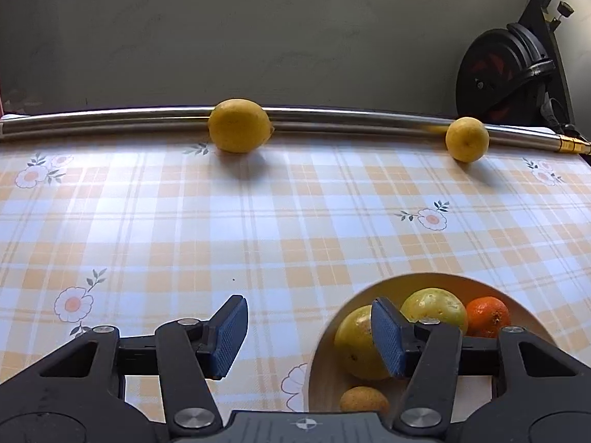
Query: Would you say the large yellow citrus fruit at pixel [238, 124] is wider than 0.1 metres?
Result: no
Query: What distance is the large yellow citrus fruit at pixel [238, 124] from the camera at (meters)?
Result: ~0.363 metres
